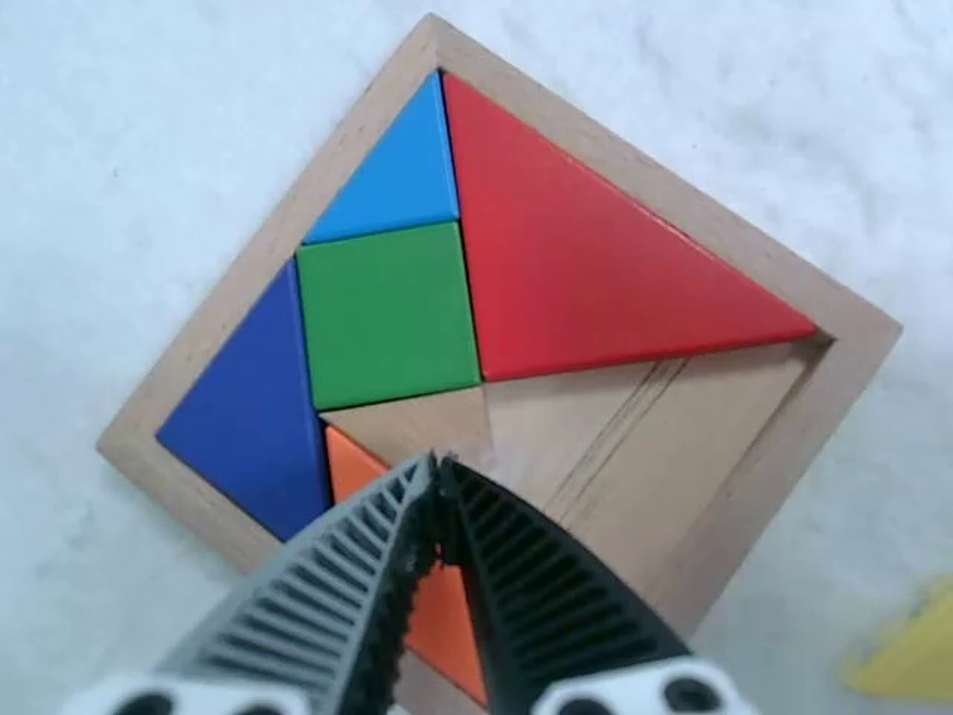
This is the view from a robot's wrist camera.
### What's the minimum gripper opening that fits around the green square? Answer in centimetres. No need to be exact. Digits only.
3

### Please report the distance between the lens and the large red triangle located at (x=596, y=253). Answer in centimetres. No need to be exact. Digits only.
14

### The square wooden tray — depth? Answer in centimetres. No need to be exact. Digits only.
14

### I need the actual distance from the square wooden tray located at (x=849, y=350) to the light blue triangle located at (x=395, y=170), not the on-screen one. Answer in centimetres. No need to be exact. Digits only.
10

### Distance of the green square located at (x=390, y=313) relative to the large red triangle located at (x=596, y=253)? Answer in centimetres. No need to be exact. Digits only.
4

